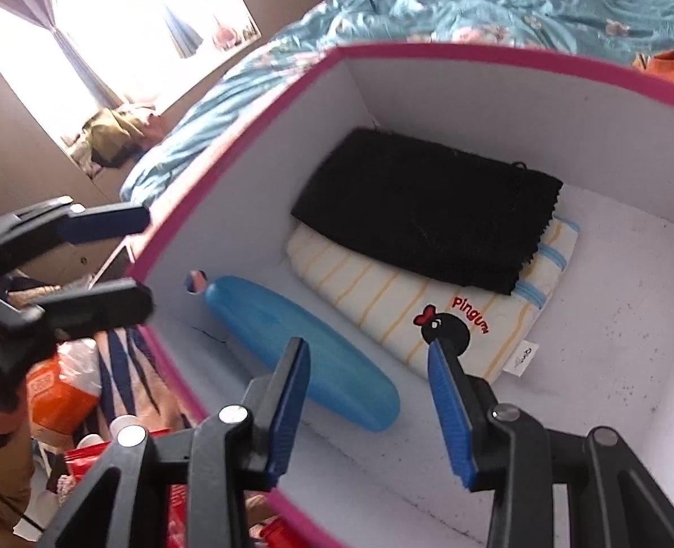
Input: The spot at x=210, y=361 — depth?
Output: approx. 19.7 centimeters
Input: By how much does the camera's distance to the spot at x=81, y=255 exceed its distance to the spot at x=296, y=153?
Output: approx. 148.1 centimeters
Input: Does the spot at x=375, y=95 or the spot at x=621, y=139 sit farther from the camera?
Output: the spot at x=375, y=95
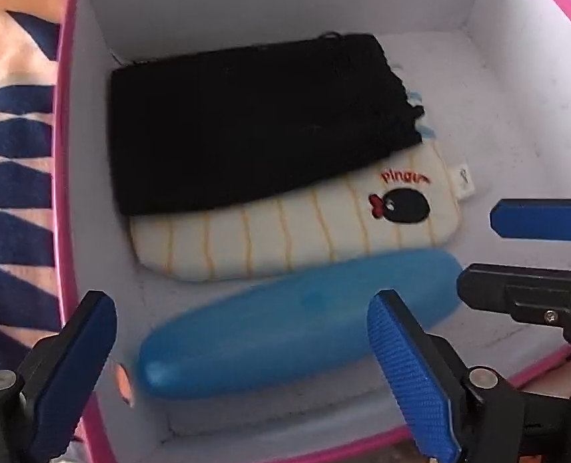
Input: The spot at x=468, y=221 — depth?
Output: approx. 23.4 centimeters
Input: By how much does the camera's distance to the spot at x=230, y=232 exceed its distance to the spot at x=215, y=337?
Output: approx. 5.7 centimeters
Input: Does the spot at x=117, y=366 or the spot at x=408, y=404 sit farther from the camera?
Output: the spot at x=117, y=366
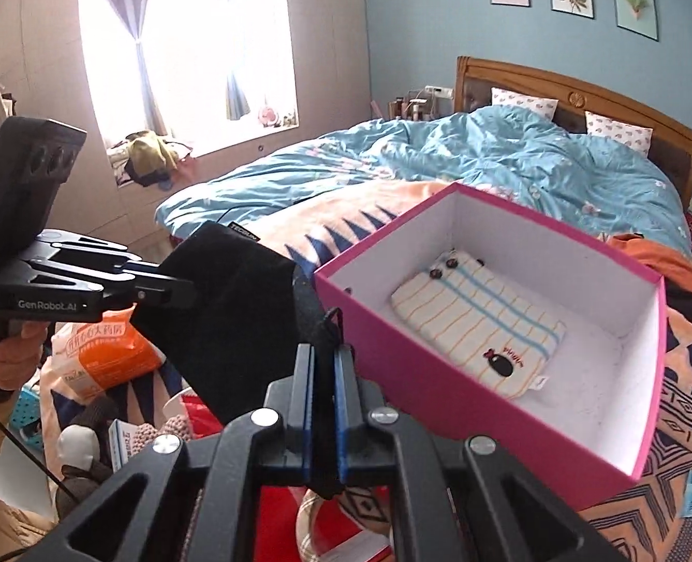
Input: The spot at x=542, y=397 — depth?
Output: approx. 24.9 centimeters
Input: By how much does the camera's distance to the spot at x=465, y=170 exceed its distance to the spot at x=368, y=320?
Output: approx. 73.2 centimeters
Input: Does the spot at x=446, y=323 or the spot at x=447, y=207 sit farther from the camera?
Output: the spot at x=447, y=207
